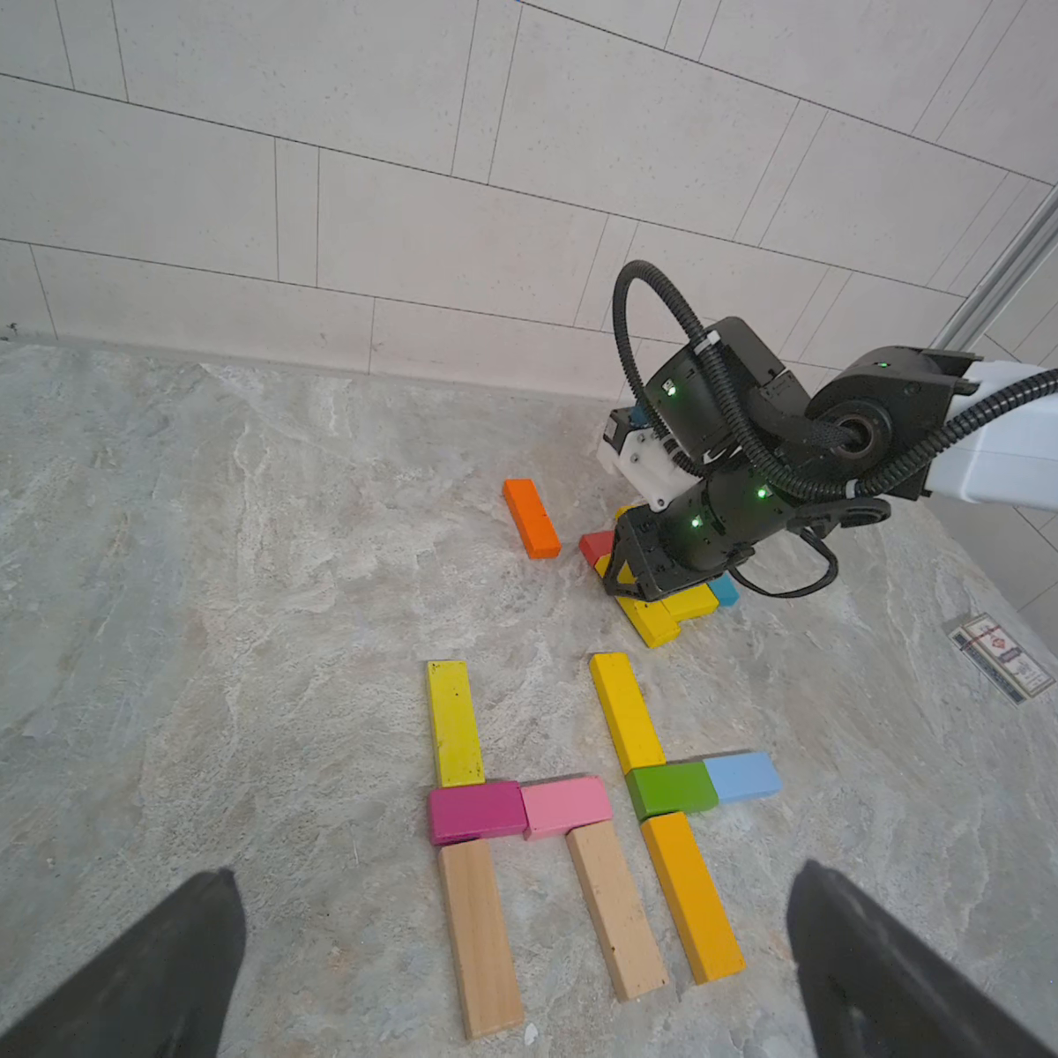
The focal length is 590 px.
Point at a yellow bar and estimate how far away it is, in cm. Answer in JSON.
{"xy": [451, 692], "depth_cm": 41.6}
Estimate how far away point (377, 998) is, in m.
0.30
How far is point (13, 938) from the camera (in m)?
0.28
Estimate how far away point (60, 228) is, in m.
0.51
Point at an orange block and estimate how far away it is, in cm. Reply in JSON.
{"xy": [522, 497], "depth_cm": 56.4}
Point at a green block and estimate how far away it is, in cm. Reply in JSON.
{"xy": [669, 787], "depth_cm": 41.4}
